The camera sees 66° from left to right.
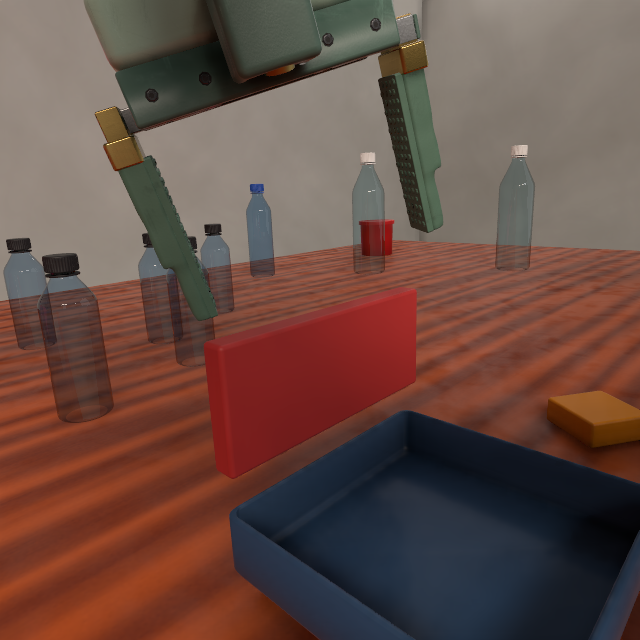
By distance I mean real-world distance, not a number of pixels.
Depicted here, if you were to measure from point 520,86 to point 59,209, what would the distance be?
71.67 inches

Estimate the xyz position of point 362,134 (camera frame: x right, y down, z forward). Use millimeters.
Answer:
(181, -790, 2077)

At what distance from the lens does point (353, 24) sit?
191 mm

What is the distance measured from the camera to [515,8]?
6.484ft

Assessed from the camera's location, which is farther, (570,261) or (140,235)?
(140,235)

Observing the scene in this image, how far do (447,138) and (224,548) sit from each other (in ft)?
7.73

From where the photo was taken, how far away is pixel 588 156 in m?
1.91

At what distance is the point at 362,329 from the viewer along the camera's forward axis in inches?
9.26

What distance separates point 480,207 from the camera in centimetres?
225.1

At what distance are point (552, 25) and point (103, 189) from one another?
1783 mm

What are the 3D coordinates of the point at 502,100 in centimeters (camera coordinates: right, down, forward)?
(78.0, -93.8, 208.5)

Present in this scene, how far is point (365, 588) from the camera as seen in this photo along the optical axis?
191mm

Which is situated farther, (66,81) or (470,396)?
(66,81)

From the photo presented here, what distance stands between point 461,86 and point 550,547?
7.730 feet

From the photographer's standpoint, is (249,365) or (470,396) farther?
(470,396)

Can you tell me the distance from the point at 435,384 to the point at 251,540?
275 mm

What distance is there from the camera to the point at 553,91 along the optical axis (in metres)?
1.94

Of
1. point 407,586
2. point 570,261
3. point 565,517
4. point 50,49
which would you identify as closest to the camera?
point 407,586

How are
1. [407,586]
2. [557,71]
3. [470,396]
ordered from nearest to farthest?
[407,586], [470,396], [557,71]

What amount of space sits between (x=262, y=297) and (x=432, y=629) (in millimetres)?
684

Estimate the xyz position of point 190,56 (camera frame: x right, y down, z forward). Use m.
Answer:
(-0.048, -0.097, 0.179)

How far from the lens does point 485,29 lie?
207.3 centimetres

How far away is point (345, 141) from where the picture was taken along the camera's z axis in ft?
6.59
